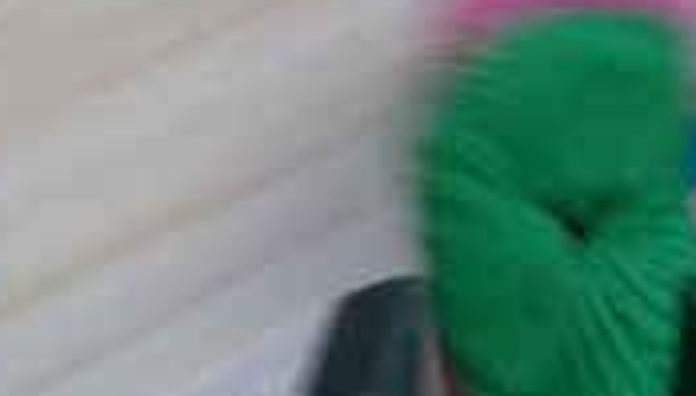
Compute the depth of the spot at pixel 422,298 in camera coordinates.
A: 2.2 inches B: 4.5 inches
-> B
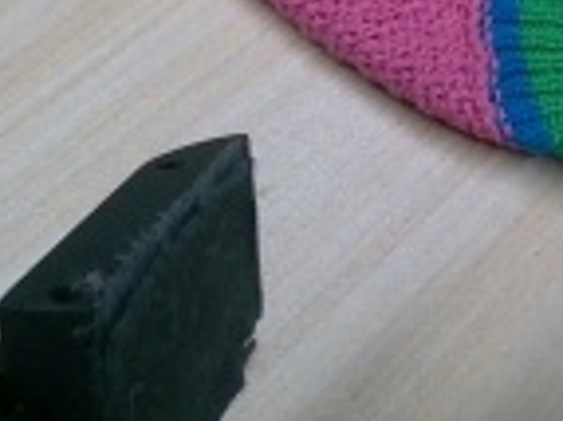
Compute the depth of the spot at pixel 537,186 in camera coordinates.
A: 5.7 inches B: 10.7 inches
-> A
